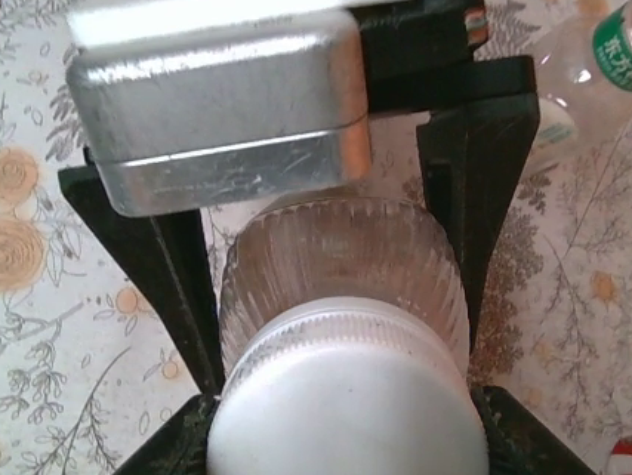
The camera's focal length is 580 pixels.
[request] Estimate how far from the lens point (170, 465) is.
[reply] Depth: 72 millimetres.
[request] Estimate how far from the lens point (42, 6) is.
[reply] Depth: 319 millimetres.
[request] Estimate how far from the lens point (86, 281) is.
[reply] Depth: 299 millimetres.
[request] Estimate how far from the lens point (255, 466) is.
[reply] Depth: 84 millimetres.
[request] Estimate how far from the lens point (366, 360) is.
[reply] Depth: 82 millimetres.
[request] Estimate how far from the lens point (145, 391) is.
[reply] Depth: 297 millimetres.
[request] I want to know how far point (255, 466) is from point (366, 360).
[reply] Somewhere around 23 millimetres.
